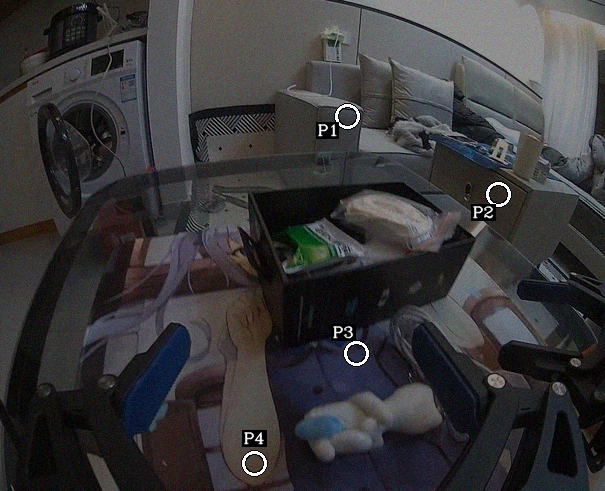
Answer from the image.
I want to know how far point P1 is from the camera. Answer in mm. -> 874
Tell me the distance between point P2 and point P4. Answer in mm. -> 844
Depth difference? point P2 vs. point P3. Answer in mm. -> 431
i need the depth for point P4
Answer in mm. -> 119
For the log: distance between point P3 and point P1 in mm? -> 887
